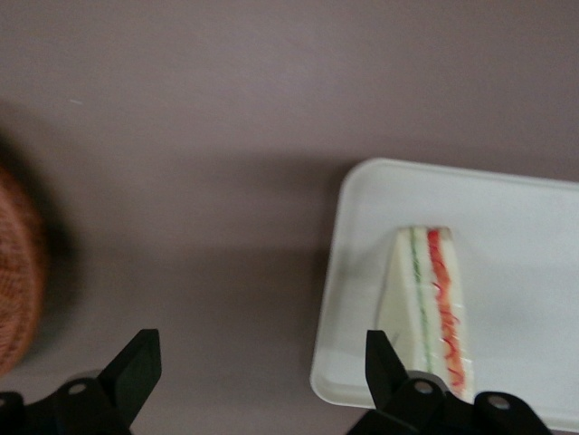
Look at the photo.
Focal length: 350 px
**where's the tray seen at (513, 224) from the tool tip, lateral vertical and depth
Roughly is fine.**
It needs 221 mm to the right, 23 mm up and 168 mm forward.

